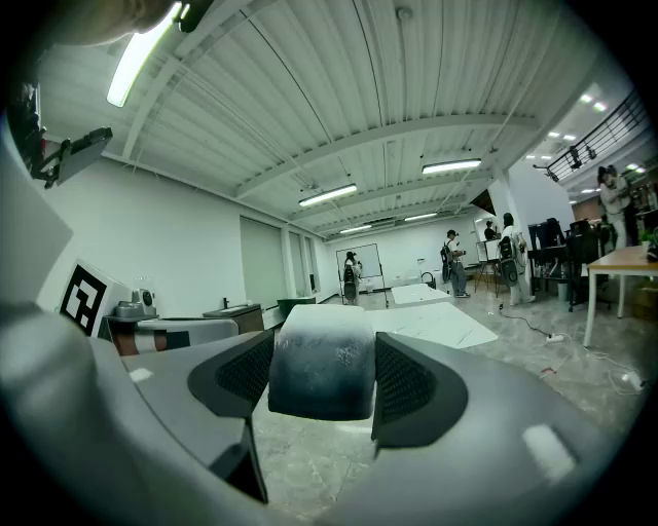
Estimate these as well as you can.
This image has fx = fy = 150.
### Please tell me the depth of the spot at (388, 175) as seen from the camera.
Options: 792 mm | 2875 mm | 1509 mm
2875 mm

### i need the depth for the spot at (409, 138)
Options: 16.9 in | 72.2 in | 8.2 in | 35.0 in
72.2 in

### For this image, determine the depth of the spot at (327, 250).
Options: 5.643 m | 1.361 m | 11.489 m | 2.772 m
5.643 m

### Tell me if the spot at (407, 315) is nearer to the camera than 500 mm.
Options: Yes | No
No

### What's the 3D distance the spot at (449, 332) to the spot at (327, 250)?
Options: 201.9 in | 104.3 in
201.9 in

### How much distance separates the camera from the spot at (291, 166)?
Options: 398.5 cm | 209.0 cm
209.0 cm

